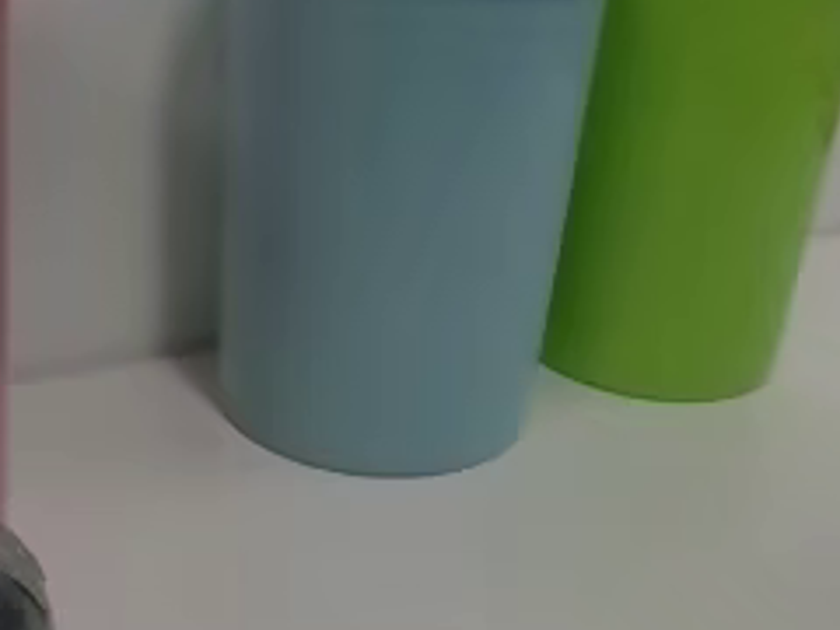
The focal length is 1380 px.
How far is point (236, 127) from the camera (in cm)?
57.6
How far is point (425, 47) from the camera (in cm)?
51.5
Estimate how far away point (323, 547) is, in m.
0.55
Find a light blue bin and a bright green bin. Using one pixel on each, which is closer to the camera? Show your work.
Light blue bin: pixel (397, 131), depth ≈ 53.1 cm
Bright green bin: pixel (719, 85), depth ≈ 62.4 cm
Comparison: 53.1 < 62.4
Closer: light blue bin
